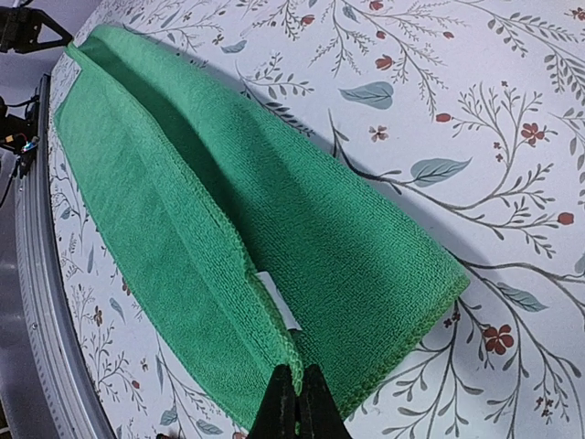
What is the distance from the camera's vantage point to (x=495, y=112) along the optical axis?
0.448ft

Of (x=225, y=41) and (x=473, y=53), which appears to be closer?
(x=473, y=53)

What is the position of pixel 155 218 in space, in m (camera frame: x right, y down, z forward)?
(-0.106, 0.000, 0.224)

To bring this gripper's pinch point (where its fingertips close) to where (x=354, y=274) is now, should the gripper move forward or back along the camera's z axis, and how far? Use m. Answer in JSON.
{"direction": "forward", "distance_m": 0.052}

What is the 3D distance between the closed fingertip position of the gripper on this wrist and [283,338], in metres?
0.02

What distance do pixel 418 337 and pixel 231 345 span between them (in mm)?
110

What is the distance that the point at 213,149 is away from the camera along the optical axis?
200 mm

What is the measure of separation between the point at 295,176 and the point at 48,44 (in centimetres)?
44.9

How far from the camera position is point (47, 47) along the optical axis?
1.015ft

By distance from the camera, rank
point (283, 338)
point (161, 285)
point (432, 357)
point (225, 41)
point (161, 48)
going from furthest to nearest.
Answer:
point (161, 48), point (225, 41), point (161, 285), point (432, 357), point (283, 338)

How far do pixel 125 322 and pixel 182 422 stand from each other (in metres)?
0.10

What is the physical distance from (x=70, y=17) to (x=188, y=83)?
58.9cm

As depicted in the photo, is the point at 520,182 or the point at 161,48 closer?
the point at 520,182

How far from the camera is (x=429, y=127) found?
0.499ft

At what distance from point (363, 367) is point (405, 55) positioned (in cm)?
17.6

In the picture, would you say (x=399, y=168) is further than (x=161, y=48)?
No

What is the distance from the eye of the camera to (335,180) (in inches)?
6.31

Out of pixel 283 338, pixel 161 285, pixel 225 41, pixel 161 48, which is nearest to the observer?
pixel 283 338

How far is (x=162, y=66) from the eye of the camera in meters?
0.25

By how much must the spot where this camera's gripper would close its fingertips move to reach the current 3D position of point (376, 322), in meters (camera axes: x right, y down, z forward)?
(0.037, -0.004, 0.043)

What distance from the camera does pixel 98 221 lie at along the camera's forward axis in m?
0.27

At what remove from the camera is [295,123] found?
188 mm

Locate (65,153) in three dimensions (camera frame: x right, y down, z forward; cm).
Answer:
(-31.6, -8.9, 34.4)

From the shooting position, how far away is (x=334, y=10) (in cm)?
19.4

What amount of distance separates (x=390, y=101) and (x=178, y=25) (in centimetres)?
25.8

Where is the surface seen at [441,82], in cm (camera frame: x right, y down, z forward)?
(8.4, -7.7, 15.2)

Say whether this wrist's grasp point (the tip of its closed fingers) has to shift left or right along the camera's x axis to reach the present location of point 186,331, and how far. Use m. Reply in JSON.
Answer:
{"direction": "left", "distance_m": 0.075}
